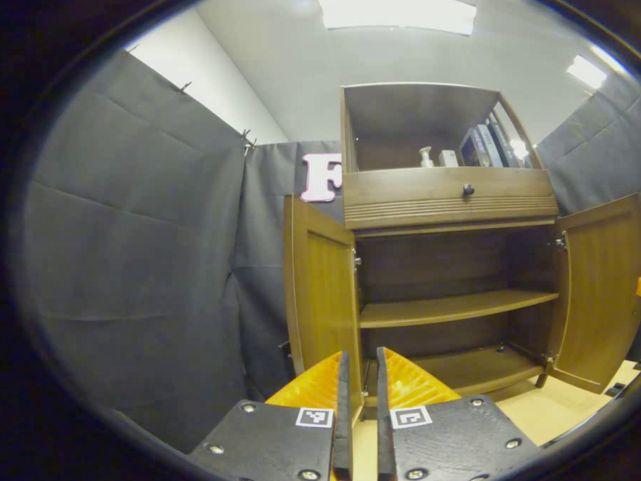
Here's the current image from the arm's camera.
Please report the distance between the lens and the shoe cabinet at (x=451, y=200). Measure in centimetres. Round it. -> It's roughly 41 centimetres from the lens.
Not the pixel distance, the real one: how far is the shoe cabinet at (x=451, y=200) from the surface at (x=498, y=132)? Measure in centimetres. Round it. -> The distance is about 50 centimetres.
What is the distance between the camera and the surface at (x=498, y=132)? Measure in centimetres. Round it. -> Around 53 centimetres.
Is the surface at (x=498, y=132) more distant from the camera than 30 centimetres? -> yes
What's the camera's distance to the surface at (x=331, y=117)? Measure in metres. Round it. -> About 2.41 metres.
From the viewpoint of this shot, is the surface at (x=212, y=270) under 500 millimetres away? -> no
